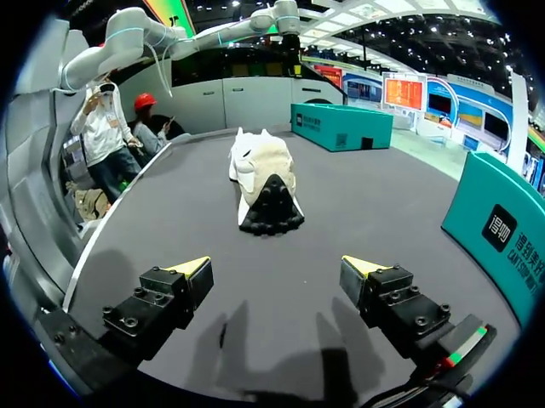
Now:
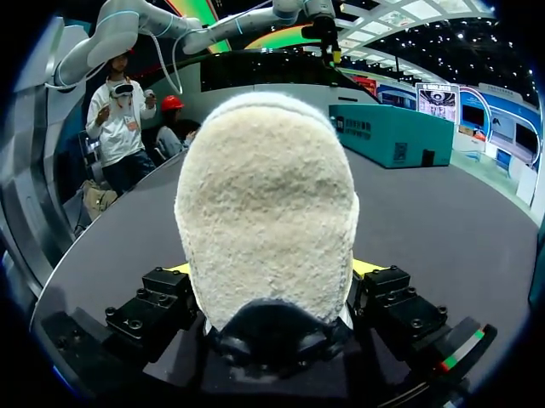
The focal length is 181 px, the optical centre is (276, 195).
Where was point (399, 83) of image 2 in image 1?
[366, 72]
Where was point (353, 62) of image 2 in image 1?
[320, 51]
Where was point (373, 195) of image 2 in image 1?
[317, 167]
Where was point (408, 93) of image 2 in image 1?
[374, 82]
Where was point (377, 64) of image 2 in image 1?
[344, 53]
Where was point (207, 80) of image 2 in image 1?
[178, 75]
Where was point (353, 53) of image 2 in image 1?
[320, 43]
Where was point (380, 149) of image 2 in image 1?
[326, 138]
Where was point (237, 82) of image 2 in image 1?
[206, 77]
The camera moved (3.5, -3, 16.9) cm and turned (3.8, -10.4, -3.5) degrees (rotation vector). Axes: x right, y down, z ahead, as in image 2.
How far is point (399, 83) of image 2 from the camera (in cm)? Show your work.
Same point in image 1: (366, 72)
Lens distortion: too large to triangulate
Depth by eye ≈ 390.8 cm
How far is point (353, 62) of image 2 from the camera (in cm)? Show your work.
Same point in image 1: (320, 51)
Lens distortion: too large to triangulate
Depth by eye ≈ 372.7 cm
